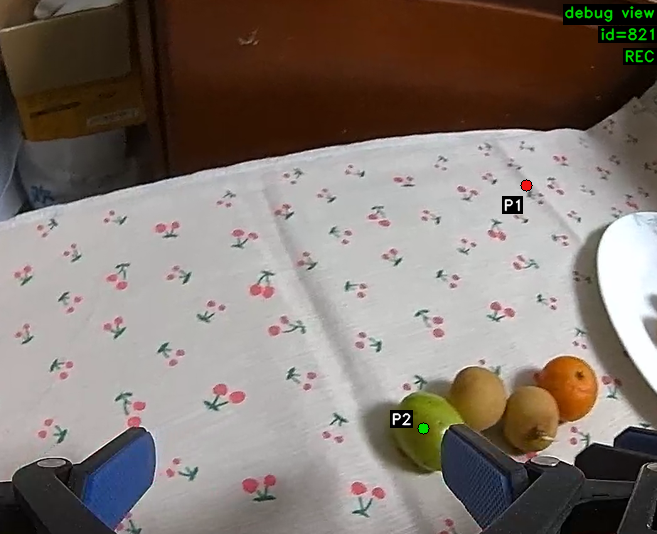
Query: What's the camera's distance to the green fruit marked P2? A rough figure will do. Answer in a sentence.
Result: The depth is 0.21 metres.
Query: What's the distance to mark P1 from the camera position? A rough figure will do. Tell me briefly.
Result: Roughly 0.37 metres.
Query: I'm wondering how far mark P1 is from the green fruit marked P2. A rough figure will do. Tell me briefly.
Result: ~0.23 metres
